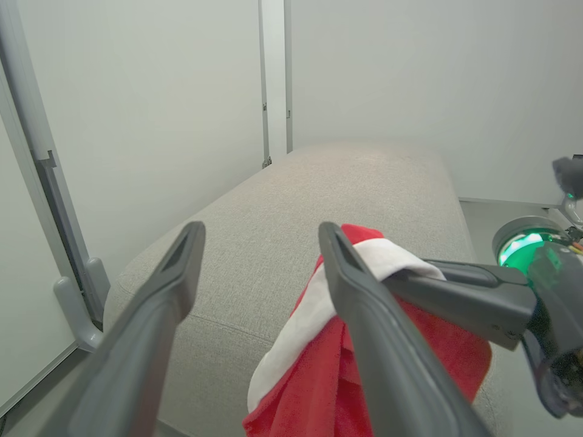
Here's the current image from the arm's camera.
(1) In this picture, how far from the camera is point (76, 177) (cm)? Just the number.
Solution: 60.1
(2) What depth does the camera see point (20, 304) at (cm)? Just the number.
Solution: 52.4
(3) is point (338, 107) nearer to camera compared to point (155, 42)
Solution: No.
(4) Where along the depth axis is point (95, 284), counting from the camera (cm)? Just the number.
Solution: 67.8
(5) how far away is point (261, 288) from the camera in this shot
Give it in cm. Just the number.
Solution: 38.9
